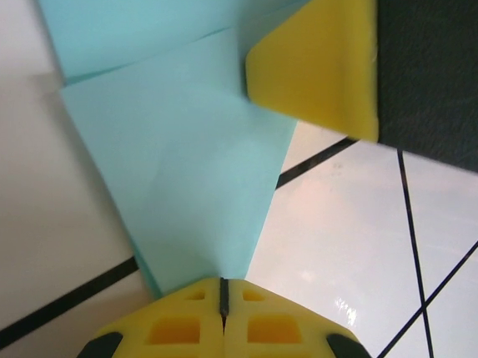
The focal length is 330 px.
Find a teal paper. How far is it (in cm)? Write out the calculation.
Location: (188, 157)
Edges: (152, 57), (250, 259)
Size in pixels = sqrt((250 - 152)^2 + (259 - 57)^2) = 225 px
Real size ≈ 6.4 cm
Distance from the camera = focal length * real size / size in pixels = 330 * 6.4 / 225 = 9.4 cm
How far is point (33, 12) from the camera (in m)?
0.07
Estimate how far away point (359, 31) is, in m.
0.06
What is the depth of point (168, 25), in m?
0.08
